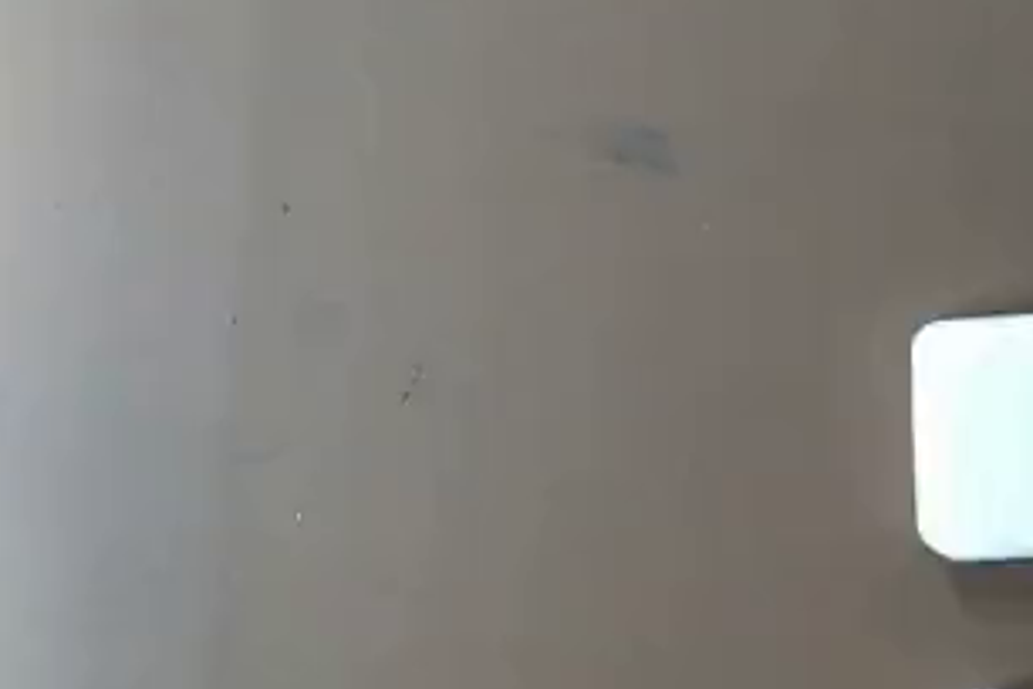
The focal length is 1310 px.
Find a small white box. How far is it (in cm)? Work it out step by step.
Location: (1004, 417)
Edges: (1000, 315), (1009, 558)
Apparent size = sqrt((1009 - 1000)^2 + (558 - 315)^2) = 243 px
Real size: about 10.8 cm
Depth = focal length * real size / apparent size = 1310 * 10.8 / 243 = 58.2 cm
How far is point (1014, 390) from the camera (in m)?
0.572
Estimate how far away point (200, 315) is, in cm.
59.6
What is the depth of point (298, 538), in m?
0.607
